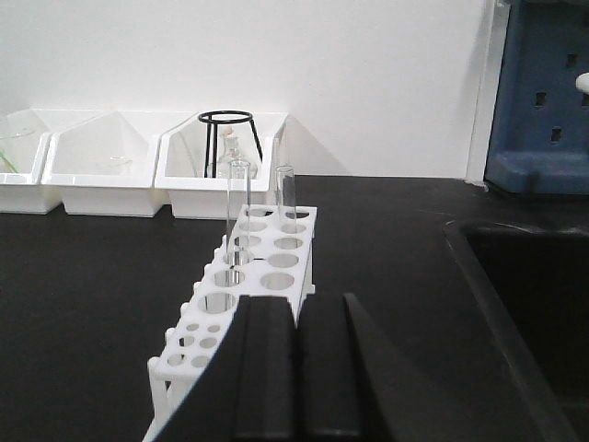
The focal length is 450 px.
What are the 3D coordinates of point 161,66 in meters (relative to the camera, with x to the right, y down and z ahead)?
(-0.225, -0.238, 0.781)

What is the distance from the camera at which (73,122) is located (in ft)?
2.676

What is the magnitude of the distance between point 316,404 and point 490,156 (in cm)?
76.2

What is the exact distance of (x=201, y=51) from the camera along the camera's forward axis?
765 millimetres

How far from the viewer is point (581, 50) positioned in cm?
68.5

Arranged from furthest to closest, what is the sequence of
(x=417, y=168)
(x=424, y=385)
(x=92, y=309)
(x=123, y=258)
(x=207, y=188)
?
(x=417, y=168)
(x=207, y=188)
(x=123, y=258)
(x=92, y=309)
(x=424, y=385)

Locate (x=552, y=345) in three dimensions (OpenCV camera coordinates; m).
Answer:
(0.367, 0.198, 0.650)

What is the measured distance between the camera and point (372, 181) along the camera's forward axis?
788 millimetres

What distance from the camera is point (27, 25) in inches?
30.54

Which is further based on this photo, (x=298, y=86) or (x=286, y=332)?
(x=298, y=86)

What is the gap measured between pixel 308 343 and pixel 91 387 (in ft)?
1.054

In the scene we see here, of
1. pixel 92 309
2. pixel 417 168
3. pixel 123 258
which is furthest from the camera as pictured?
pixel 417 168

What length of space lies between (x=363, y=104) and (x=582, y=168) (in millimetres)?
346

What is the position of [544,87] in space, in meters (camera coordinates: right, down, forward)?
(0.387, -0.184, 0.709)

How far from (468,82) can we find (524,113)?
0.323 ft

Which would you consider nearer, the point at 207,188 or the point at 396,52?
the point at 207,188

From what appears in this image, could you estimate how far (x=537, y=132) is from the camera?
735 mm

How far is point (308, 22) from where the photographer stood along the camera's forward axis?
733mm

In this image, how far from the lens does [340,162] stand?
815 mm

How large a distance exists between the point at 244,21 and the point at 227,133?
0.206 m

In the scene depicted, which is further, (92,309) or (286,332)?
(92,309)

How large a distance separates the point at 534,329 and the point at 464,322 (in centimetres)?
29.1

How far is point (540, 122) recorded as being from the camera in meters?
0.730
